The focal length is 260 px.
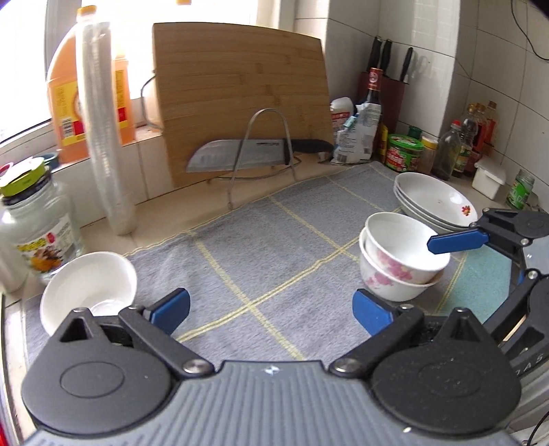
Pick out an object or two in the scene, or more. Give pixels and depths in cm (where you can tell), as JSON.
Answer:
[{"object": "knife", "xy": [254, 158], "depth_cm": 39.7}, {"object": "bamboo cutting board", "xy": [240, 100], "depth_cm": 35.8}, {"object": "glass jar", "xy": [31, 226]}]

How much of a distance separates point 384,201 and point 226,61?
1.231 ft

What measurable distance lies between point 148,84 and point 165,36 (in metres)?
0.08

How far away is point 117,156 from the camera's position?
278mm

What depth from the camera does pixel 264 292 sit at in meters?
0.28

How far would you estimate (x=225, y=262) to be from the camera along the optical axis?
307 mm

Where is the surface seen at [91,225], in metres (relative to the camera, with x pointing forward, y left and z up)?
(0.342, 0.293, 0.008)

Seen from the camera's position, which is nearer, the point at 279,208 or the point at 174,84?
the point at 174,84

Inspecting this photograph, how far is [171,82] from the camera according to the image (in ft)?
0.94

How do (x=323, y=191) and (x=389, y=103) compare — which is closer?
(x=323, y=191)

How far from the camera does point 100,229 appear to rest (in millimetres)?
337

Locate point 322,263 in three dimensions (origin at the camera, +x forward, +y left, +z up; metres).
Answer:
(0.313, -0.064, -0.041)

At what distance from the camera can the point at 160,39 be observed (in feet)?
0.83

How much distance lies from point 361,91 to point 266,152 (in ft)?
1.32

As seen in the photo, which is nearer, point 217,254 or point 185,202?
point 217,254

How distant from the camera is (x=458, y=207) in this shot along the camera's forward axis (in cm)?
41.6

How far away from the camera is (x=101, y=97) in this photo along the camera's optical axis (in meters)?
0.22

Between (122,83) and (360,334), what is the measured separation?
451 mm
